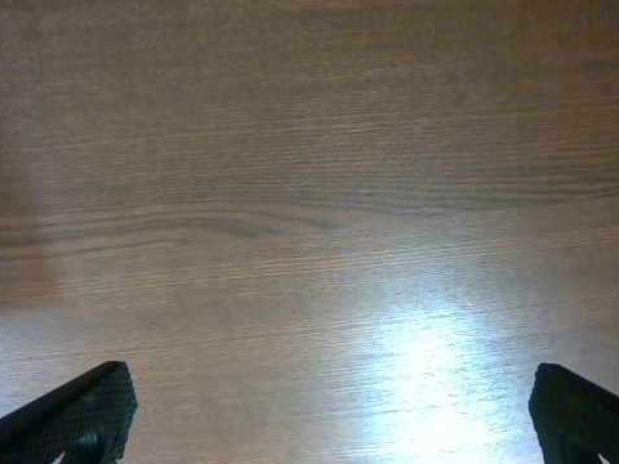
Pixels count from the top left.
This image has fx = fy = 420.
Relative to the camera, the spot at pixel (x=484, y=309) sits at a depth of 30.6 centimetres.
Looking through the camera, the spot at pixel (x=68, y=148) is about 26.1 centimetres away.
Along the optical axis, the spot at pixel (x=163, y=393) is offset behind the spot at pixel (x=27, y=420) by 24.1 centimetres.
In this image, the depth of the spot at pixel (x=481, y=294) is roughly 30.3 centimetres.
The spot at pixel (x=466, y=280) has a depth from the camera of 29.9 centimetres.
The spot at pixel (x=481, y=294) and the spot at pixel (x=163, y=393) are 24.4 centimetres apart.
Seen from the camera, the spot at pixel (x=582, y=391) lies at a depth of 7.5 centimetres.
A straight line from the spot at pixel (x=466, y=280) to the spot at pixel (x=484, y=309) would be 2.9 centimetres long.
